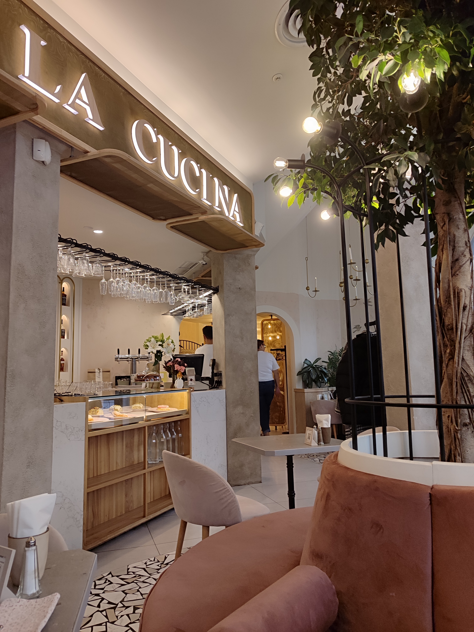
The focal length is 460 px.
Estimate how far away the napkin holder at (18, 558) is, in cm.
98.5
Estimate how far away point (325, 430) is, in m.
2.709
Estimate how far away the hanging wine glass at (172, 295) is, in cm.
472.6
